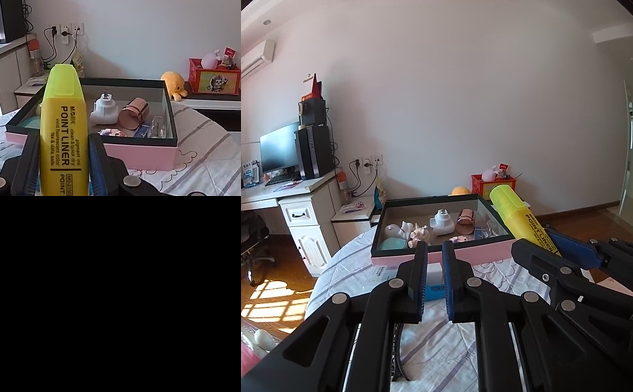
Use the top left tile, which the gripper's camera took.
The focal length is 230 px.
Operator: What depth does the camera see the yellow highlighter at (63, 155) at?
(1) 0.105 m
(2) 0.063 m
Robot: (1)
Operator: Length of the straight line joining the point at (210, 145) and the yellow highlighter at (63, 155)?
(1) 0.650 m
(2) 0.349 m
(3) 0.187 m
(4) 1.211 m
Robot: (2)
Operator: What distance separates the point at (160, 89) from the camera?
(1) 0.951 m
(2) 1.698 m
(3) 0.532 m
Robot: (3)
